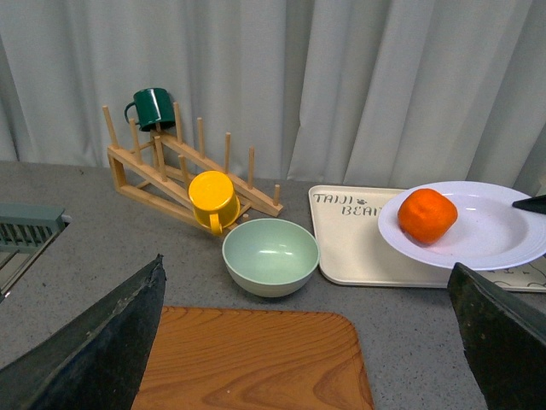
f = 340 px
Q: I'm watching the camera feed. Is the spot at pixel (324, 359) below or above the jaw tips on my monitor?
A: Below.
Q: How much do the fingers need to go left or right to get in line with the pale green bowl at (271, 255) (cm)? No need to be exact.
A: left: 1
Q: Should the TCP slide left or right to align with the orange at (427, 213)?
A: right
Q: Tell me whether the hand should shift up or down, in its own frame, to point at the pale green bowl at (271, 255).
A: down
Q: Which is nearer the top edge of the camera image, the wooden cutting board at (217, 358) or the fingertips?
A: The fingertips.
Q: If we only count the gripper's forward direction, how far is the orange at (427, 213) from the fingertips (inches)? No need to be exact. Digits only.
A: 13
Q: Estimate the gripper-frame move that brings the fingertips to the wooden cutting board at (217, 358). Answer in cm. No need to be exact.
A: left: 7, down: 27 and forward: 17
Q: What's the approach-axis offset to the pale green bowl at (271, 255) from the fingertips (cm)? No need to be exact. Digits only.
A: 35
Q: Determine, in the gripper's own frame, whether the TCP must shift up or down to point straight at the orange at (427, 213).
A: down
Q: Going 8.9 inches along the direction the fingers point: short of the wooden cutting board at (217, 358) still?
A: Nope.
